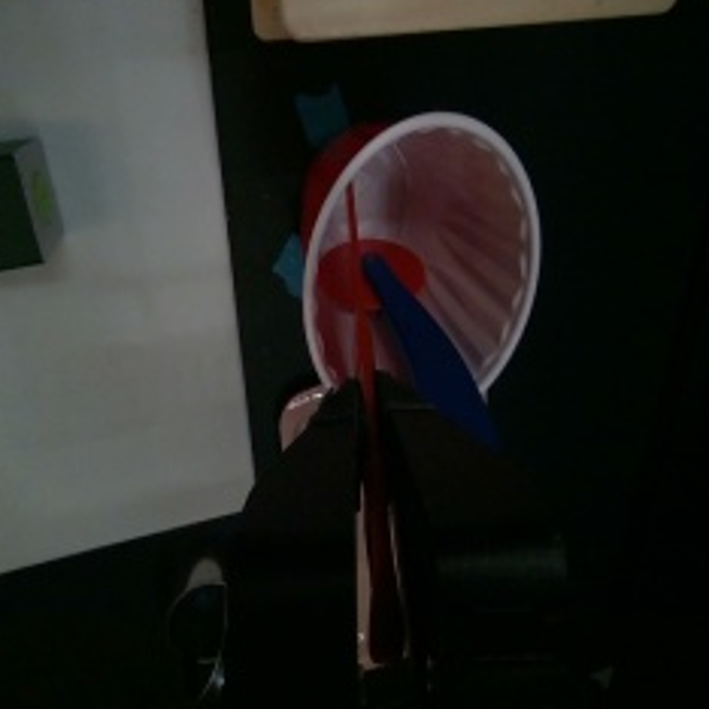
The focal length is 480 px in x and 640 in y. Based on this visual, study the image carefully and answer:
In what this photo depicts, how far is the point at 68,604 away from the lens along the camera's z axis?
0.33 m

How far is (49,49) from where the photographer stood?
21.7cm

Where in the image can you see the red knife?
(368, 365)

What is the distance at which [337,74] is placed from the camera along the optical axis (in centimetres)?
25.7

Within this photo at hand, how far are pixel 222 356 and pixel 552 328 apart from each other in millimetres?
246

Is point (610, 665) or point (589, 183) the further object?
point (610, 665)

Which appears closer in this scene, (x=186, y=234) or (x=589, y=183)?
(x=186, y=234)

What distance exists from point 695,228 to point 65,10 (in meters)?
0.43

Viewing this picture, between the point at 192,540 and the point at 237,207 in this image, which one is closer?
the point at 237,207

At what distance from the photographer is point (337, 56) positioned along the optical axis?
0.25 meters

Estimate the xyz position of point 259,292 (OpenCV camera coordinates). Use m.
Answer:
(-0.058, -0.028, 0.288)

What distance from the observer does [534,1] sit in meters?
0.17

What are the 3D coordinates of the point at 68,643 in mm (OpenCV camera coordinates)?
(-207, 157, 337)

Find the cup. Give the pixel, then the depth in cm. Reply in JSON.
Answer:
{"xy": [440, 231], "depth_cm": 26.3}

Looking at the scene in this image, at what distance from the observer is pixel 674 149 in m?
0.34

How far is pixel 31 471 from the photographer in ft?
0.94

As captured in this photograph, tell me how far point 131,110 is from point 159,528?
205 mm

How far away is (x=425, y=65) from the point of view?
0.27 metres

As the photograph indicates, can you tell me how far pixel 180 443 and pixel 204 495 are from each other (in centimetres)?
3.6
